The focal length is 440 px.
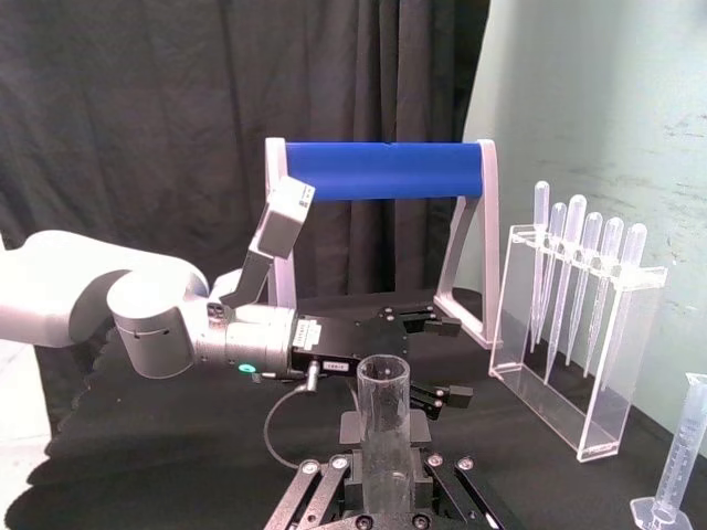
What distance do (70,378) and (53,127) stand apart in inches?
25.93

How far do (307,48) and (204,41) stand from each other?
0.250 m

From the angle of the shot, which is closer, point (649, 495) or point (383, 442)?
point (383, 442)

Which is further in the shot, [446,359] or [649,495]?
[446,359]

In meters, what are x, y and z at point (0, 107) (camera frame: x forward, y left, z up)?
(1.043, 0.863, 0.398)

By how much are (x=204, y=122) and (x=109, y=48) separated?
274 mm

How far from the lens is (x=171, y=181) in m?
1.157

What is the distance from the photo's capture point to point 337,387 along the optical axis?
0.517 meters

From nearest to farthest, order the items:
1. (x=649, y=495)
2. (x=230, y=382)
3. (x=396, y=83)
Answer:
1. (x=649, y=495)
2. (x=230, y=382)
3. (x=396, y=83)

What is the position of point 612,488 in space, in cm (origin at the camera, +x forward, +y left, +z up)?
(37.8, -22.4, -19.1)

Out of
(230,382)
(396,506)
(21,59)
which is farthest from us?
(21,59)

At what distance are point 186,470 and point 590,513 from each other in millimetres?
350

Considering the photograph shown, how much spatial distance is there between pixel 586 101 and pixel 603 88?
48 millimetres

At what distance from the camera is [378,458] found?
0.144 meters

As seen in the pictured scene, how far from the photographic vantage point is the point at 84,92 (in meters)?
1.083

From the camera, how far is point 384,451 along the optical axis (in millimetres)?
144

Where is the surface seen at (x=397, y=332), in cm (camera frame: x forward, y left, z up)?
(38.1, -3.4, -5.3)

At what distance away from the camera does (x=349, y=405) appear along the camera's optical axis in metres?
0.483

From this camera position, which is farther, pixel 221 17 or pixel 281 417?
pixel 221 17

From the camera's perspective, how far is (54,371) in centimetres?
114.6

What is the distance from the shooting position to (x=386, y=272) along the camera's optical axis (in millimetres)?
1098

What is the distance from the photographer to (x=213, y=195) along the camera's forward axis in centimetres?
117.2

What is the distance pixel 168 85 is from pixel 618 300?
1.114 m
